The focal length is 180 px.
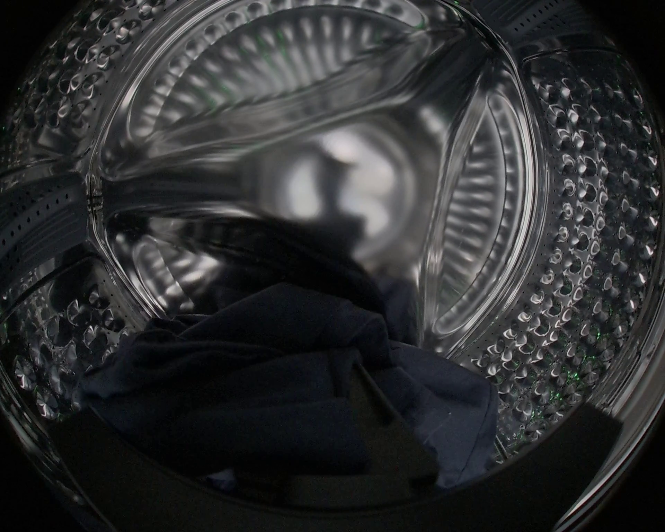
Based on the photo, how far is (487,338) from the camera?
179 mm

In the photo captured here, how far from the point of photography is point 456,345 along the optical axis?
0.667 ft

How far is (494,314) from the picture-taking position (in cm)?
18.5

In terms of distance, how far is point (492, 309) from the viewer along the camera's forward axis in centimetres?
19.1

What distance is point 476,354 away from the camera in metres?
0.182
